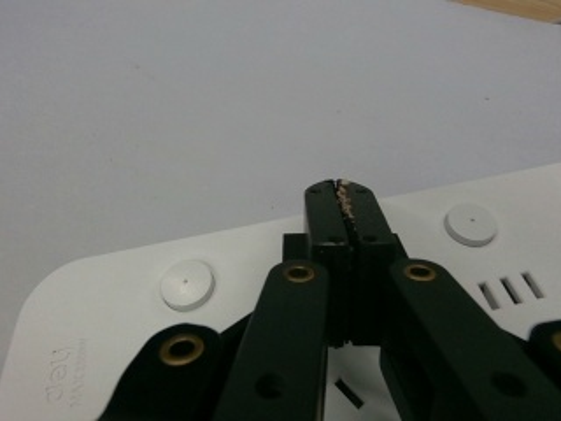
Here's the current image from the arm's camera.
Quick check: the round switch button located at (470, 223) wider than 0.03 m? Write 1 for yes and 0 for no.
Answer:
0
What's the z-distance of the round switch button located at (470, 223) from the camera? (in meters) No need to be exact. Leave out the unit.
Answer:
0.11
